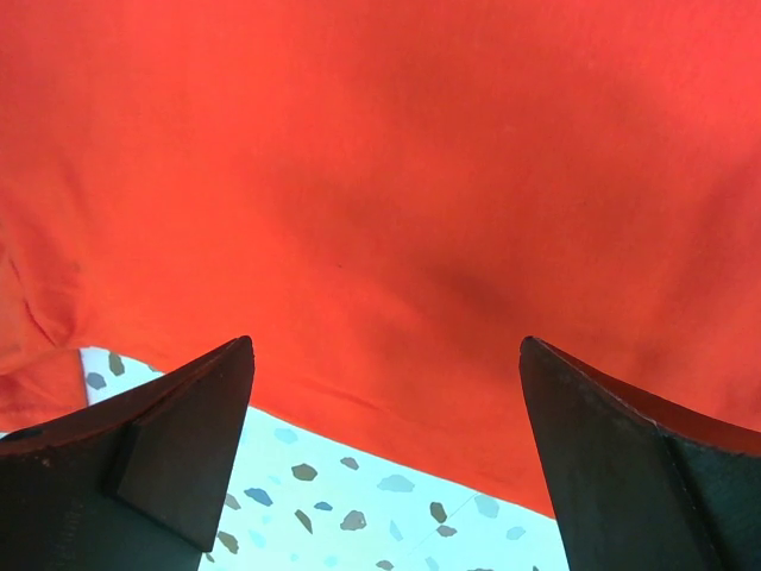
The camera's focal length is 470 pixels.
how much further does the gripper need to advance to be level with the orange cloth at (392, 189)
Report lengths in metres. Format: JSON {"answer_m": 0.064}
